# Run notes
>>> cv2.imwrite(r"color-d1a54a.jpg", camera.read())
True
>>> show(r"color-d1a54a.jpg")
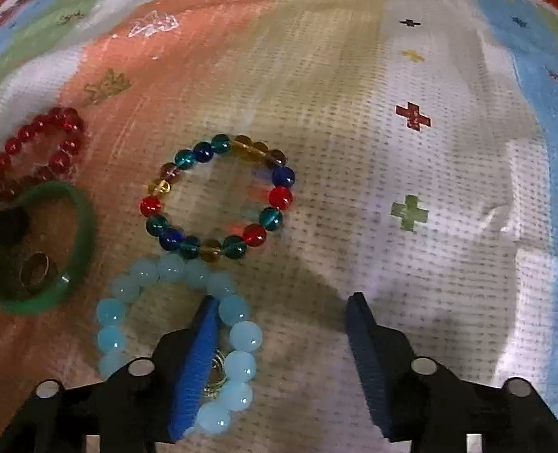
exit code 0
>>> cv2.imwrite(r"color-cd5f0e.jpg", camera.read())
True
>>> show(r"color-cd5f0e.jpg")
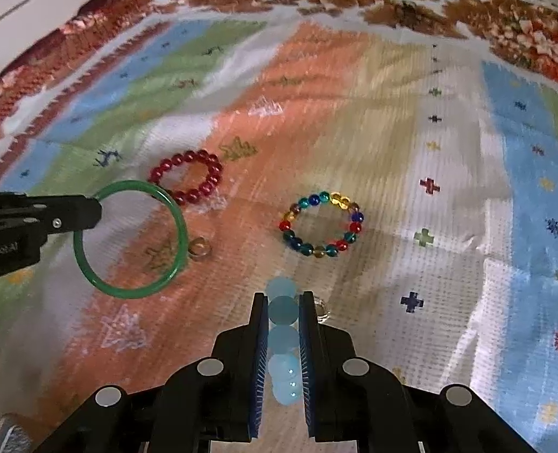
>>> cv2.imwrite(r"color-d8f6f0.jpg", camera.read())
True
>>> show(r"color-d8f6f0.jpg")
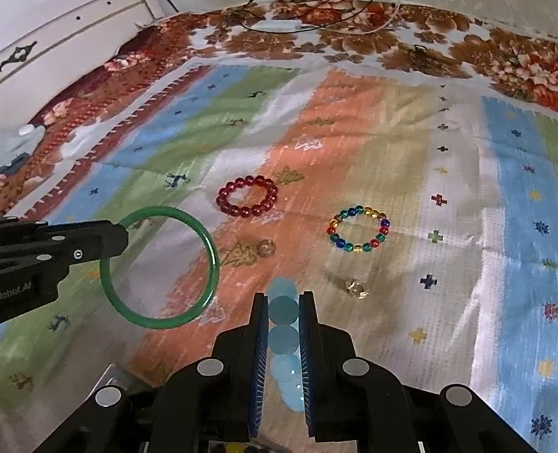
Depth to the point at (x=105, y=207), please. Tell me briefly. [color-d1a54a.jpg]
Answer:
Roughly 5.6 inches from the viewpoint.
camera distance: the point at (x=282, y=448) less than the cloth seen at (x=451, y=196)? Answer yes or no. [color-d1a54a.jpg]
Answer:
yes
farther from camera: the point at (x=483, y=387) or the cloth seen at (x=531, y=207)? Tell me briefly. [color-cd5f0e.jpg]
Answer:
The cloth seen at (x=531, y=207).
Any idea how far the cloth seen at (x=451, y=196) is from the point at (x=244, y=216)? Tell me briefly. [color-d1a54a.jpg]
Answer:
It comes to 3.6 inches.
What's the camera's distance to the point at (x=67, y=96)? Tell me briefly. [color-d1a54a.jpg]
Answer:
Around 7.1 inches.
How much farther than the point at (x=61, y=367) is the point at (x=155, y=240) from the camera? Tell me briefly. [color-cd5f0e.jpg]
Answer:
Approximately 2.7 inches.
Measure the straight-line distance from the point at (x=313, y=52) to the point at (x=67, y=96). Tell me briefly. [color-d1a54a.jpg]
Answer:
6.6 inches or so.
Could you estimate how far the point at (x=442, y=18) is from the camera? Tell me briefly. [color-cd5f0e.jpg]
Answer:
About 20.2 inches.
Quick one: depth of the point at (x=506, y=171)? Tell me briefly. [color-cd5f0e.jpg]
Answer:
10.9 inches.
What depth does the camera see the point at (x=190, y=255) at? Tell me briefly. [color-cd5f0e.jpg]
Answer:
10.1 inches or so.
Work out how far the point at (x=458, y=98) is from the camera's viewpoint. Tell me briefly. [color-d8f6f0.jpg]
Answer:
Roughly 20.3 inches from the viewpoint.
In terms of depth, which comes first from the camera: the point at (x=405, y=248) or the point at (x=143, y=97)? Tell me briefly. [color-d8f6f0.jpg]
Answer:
The nearer one is the point at (x=405, y=248).
